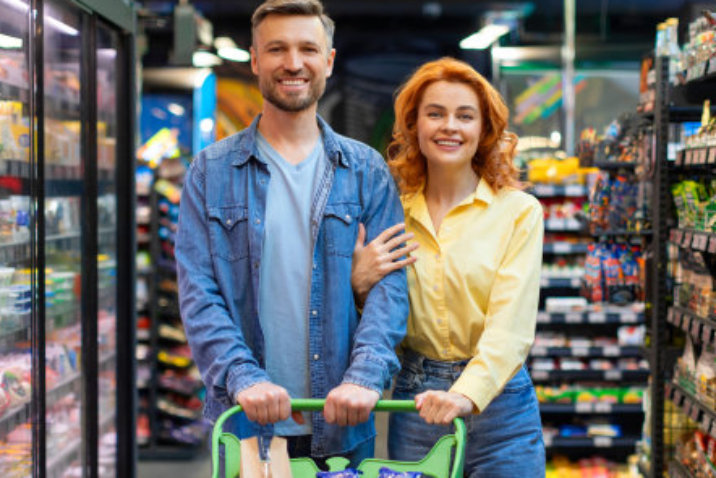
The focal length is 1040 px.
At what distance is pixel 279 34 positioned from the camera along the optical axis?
2473mm

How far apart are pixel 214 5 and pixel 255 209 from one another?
29.5 ft

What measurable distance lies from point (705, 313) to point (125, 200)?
2.86 meters

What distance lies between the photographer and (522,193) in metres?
2.73

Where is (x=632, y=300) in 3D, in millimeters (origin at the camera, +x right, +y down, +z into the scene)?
(1416, 317, 5302)

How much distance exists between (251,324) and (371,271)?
1.06 ft

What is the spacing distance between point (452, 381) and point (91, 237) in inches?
94.1

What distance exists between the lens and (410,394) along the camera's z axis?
270 centimetres

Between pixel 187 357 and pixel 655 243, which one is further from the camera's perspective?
pixel 187 357

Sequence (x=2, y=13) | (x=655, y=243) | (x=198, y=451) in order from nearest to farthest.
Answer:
1. (x=2, y=13)
2. (x=655, y=243)
3. (x=198, y=451)

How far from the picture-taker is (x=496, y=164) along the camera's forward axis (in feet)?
9.02

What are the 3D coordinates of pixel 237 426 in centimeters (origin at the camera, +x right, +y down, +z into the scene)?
(-30, 47, 259)

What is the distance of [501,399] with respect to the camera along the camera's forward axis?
8.63 ft

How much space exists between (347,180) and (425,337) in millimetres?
451

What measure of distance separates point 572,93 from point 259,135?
866 centimetres

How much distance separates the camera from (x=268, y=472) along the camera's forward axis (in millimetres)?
2213

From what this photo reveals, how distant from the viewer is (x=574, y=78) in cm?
1109

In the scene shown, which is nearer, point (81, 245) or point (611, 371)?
point (81, 245)

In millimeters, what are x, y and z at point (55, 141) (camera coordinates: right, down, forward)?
(-1268, -408, 4413)

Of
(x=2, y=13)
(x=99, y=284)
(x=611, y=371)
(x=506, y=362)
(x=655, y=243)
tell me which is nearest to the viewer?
(x=506, y=362)

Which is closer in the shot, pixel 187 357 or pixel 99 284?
pixel 99 284

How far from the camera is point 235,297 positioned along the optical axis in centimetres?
254

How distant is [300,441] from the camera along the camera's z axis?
8.62 ft
